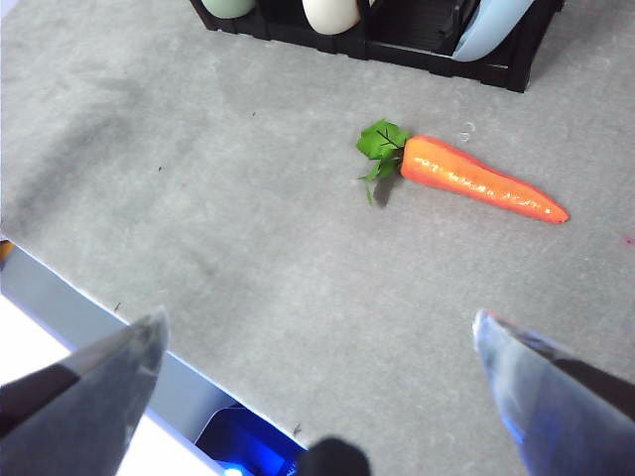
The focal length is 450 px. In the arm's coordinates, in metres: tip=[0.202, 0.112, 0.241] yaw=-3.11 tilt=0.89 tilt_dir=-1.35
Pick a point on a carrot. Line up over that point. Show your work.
Carrot: at (429, 161)
Going straight down, the gripper lands at: (392, 416)
Offset right in the image ~ 0.047 m
Offset up in the image ~ 0.194 m
Image right, in the arm's axes = (cos(yaw), sin(yaw)) = (cos(-3.11), sin(-3.11)) = (-1.000, -0.032)
Image up, in the arm's axes = (-sin(yaw), cos(yaw)) = (0.032, -1.000)
Move = offset right * image right + offset up * image up = 0.047 * (-1.000, -0.032) + 0.194 * (0.032, -1.000) = (-0.041, -0.196) m
New position = tip + move = (0.202, 0.112) + (-0.041, -0.196) = (0.161, -0.084) m
Distance to move = sqrt((-0.041)**2 + (-0.196)**2) = 0.200 m
Already lined up (within 0.02 m)? 0.200 >= 0.02, so no
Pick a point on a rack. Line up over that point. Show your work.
Rack: at (415, 34)
Going straight down, the gripper lands at: (392, 416)
Offset right in the image ~ 0.050 m
Offset up in the image ~ 0.371 m
Image right, in the arm's axes = (cos(yaw), sin(yaw)) = (cos(-3.11), sin(-3.11)) = (-1.000, -0.032)
Image up, in the arm's axes = (-sin(yaw), cos(yaw)) = (0.032, -1.000)
Move = offset right * image right + offset up * image up = 0.050 * (-1.000, -0.032) + 0.371 * (0.032, -1.000) = (-0.038, -0.373) m
New position = tip + move = (0.202, 0.112) + (-0.038, -0.373) = (0.164, -0.261) m
Distance to move = sqrt((-0.038)**2 + (-0.373)**2) = 0.375 m
Already lined up (within 0.02 m)? 0.375 >= 0.02, so no
